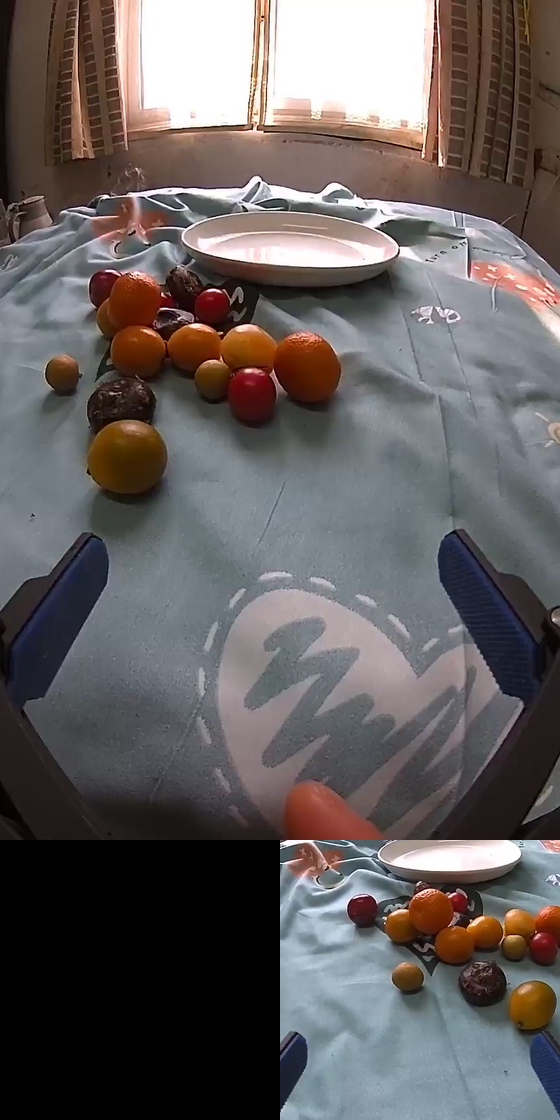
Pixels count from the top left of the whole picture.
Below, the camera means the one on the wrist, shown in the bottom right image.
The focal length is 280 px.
**Question:** check: width of the dark passion fruit at [482, 982] < 1 in? Answer yes or no.
**Answer:** no

**Question:** Compute the depth of the tablecloth at [328, 984] in camera coordinates. In inches, please. No need to be exact.
**Answer:** 11 in

**Question:** Need depth of the yellow-orange citrus at [532, 1005] from the camera. In inches, please. No need to be exact.
**Answer:** 8 in

**Question:** what's the real distance the yellow-orange citrus at [532, 1005] to the tablecloth at [328, 984]
In inches, please. No need to be exact.
**Answer:** 8 in

**Question:** So how far away from us is the dark passion fruit at [482, 982] in this picture in inches? No need to be exact.
**Answer:** 9 in

